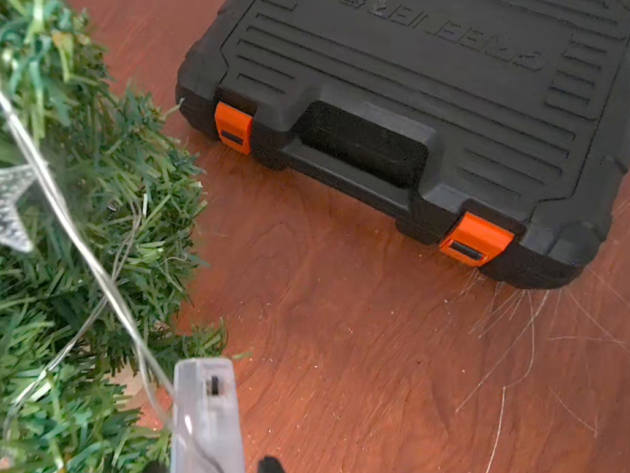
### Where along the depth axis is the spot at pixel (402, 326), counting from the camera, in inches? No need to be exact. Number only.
15

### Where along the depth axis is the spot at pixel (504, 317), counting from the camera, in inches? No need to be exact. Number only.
15

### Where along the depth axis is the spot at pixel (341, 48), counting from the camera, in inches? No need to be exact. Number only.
15

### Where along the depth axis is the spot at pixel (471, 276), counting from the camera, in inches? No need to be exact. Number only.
16

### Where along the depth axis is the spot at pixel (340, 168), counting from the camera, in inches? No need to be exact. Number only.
14

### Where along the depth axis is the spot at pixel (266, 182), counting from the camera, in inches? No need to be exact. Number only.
16

